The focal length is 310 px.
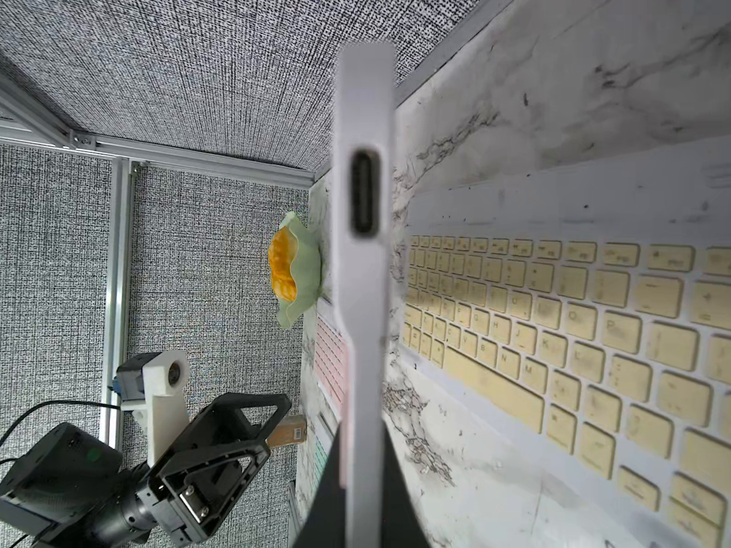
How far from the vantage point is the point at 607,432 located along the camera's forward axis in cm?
14.3

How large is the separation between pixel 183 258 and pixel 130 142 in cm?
24.6

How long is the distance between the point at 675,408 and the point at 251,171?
78.6 centimetres

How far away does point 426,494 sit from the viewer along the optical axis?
0.894 feet

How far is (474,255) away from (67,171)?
81.0 centimetres

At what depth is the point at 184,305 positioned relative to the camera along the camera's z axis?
2.348 ft

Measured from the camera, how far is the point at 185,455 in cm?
25.6

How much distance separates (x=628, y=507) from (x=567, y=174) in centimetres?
14.6

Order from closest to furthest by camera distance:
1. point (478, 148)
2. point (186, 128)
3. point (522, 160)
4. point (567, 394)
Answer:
point (567, 394) → point (522, 160) → point (478, 148) → point (186, 128)

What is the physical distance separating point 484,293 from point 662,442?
0.109 meters

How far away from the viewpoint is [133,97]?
0.468 m

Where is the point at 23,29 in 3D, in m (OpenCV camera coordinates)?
(-0.380, -0.253, 0.330)

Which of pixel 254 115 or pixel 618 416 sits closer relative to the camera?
pixel 618 416

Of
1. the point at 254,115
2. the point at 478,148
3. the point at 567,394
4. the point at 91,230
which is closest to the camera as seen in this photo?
the point at 567,394

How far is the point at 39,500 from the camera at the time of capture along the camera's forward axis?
0.243m

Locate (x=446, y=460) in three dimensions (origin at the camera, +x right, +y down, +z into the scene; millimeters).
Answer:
(65, 139, 250)

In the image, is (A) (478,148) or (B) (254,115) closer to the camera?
(A) (478,148)

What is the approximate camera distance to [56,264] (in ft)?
2.020

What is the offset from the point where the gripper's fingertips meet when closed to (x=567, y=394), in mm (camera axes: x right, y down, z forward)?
(103, 9, 63)

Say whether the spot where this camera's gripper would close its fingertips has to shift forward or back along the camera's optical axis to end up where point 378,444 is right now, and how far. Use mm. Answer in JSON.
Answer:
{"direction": "back", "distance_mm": 40}

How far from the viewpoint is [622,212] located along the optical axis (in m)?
0.139

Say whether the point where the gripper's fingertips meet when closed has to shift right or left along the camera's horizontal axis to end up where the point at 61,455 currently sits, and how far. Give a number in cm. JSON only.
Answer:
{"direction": "left", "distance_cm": 26.1}

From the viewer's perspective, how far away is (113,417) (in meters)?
0.647

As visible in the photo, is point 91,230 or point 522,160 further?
point 91,230

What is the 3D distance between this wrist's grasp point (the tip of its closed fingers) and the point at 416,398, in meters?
0.210

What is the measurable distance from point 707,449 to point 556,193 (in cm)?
11.6

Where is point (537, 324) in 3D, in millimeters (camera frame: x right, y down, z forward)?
(98, 26, 176)
